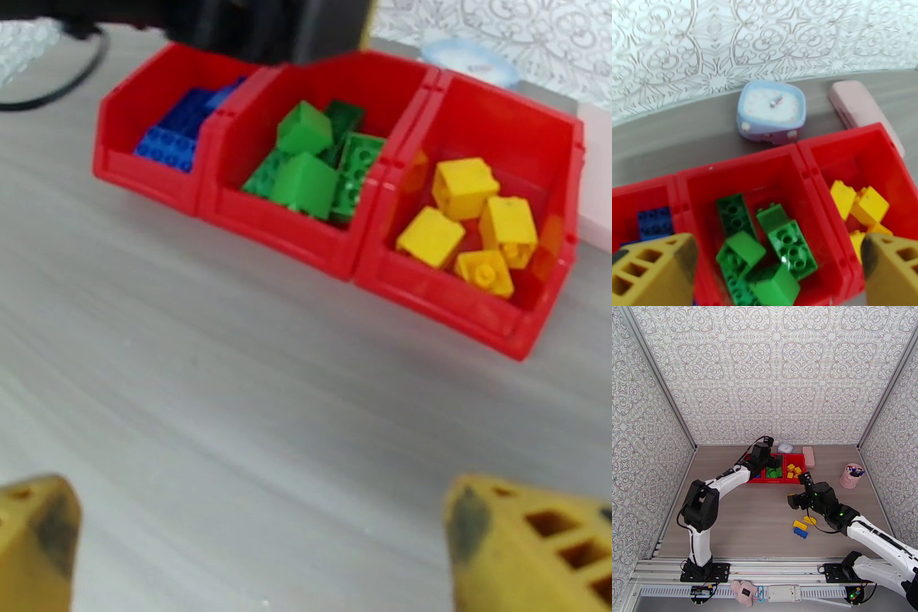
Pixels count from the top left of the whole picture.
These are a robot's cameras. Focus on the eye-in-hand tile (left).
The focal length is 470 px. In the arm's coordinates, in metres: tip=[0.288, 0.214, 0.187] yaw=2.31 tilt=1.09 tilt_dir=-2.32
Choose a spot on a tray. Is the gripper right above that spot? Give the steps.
Tray: at (305, 239)
Where the gripper would land: (322, 535)
Offset right in the picture ~ 0.001 m
Offset up in the picture ~ 0.176 m
Picture right, in the arm's axes = (cos(yaw), sin(yaw)) = (cos(2.31), sin(2.31)) = (-0.674, 0.739)
Picture up, in the arm's axes = (-sin(yaw), cos(yaw)) = (-0.739, -0.674)
Move = offset right * picture right + offset up * picture up = 0.001 * (-0.674, 0.739) + 0.176 * (-0.739, -0.674) = (-0.131, -0.118) m
New position = tip + move = (0.288, 0.214) + (-0.131, -0.118) = (0.157, 0.096) m
Length of the move = sqrt((-0.131)**2 + (-0.118)**2) = 0.176 m
Lined up (within 0.02 m)? 0.176 >= 0.02, so no
